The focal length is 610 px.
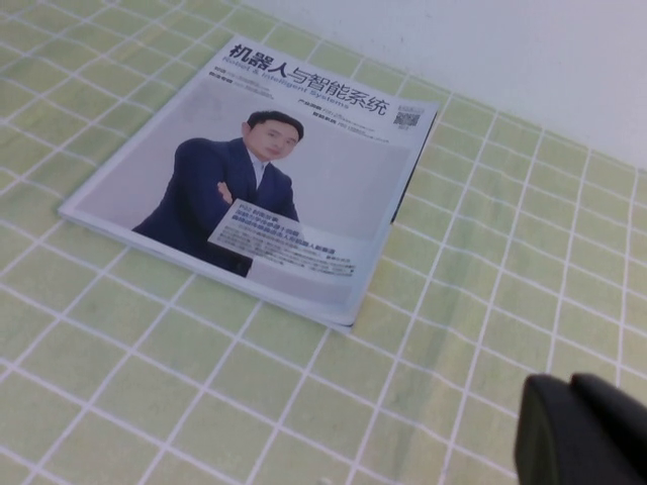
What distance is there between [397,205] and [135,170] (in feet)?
0.674

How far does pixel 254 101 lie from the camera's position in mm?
543

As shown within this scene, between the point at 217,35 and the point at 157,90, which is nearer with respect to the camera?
the point at 157,90

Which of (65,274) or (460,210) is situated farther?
(460,210)

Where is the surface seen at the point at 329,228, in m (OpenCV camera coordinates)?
(0.005, -0.021, 0.465)

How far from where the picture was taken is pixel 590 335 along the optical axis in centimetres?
45.5

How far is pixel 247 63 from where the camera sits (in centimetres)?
57.7

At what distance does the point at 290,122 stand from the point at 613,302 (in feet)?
0.988

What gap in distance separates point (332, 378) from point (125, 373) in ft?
0.404

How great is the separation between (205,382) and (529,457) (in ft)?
0.908

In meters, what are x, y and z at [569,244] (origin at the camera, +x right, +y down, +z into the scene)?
(0.207, -0.010, 0.516)

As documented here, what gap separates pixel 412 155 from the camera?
0.544 metres

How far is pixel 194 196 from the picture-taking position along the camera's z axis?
17.92 inches

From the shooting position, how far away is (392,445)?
14.34 inches

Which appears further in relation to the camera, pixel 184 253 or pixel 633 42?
pixel 633 42

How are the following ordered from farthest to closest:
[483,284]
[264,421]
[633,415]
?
[483,284], [264,421], [633,415]

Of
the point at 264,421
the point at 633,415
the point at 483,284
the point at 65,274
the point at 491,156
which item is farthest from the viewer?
the point at 491,156

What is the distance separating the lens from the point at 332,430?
36.2cm

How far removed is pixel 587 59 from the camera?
56.2 centimetres

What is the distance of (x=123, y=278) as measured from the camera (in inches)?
15.63

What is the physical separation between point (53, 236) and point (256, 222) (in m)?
0.137

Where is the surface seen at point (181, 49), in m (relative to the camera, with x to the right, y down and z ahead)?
(-0.129, -0.190, 0.567)

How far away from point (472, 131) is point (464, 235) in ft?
0.465
